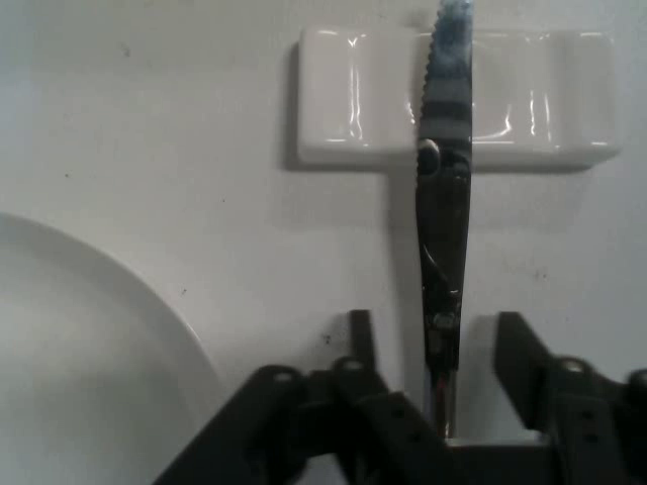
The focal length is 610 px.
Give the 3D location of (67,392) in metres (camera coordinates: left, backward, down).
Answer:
(0.084, -0.201, 0.049)

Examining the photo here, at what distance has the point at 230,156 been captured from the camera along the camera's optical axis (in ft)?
0.694

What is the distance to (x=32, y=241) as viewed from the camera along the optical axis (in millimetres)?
189

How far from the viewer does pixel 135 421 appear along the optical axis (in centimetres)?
20.0

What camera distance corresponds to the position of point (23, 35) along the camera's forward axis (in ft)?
0.687

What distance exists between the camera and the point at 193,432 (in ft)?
0.645

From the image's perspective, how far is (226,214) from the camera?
211mm

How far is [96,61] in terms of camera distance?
0.690ft

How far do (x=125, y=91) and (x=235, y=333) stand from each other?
9.1 cm

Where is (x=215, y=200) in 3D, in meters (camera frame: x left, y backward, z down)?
(0.037, -0.211, -0.014)

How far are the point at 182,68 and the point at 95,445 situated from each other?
12.9 centimetres

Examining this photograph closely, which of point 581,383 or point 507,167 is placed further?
point 507,167

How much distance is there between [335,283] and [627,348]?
0.343ft

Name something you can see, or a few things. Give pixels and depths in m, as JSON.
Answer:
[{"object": "toothed blade", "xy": [445, 202], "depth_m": 0.202}]

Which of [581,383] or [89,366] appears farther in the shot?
[89,366]

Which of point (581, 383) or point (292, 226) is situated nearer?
point (581, 383)

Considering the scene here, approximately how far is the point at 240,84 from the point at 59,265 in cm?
8.4

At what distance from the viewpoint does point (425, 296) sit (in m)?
0.207
